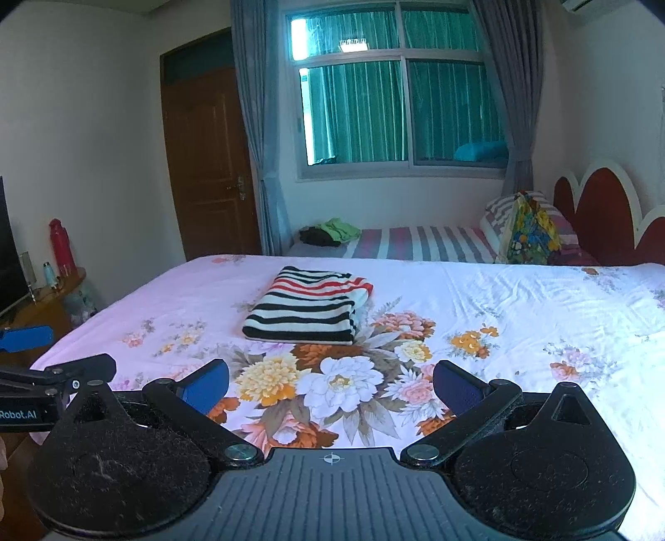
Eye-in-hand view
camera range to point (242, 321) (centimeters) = 49
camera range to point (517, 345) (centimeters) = 42
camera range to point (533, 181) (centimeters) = 182
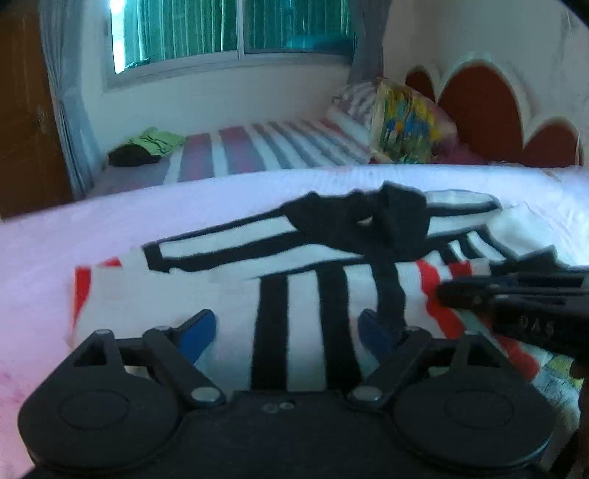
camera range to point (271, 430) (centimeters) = 5
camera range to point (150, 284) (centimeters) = 16
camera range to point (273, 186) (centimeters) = 29
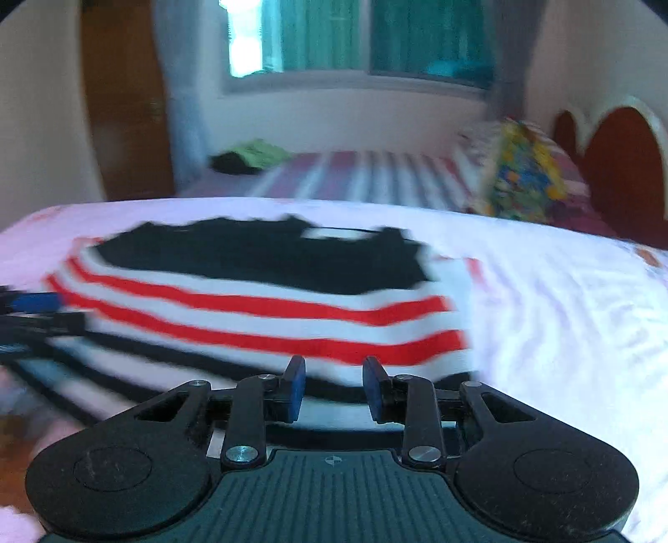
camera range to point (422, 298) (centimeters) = 23
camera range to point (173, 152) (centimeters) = 147
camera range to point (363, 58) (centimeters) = 134
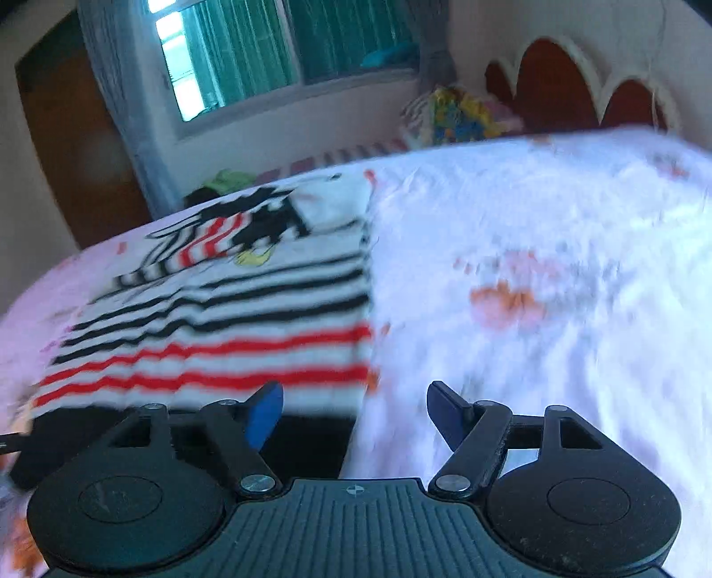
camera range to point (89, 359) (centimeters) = 31
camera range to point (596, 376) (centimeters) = 16
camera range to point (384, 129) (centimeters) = 180
